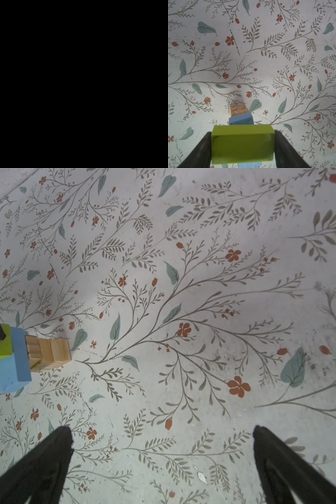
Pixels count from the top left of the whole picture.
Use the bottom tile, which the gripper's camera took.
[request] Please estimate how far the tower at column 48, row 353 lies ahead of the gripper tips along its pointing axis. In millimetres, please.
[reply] 134 mm
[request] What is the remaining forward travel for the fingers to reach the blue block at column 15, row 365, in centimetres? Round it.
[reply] 10 cm
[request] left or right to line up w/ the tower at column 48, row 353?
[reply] left
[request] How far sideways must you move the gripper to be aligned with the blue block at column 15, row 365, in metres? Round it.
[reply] 0.15 m to the left
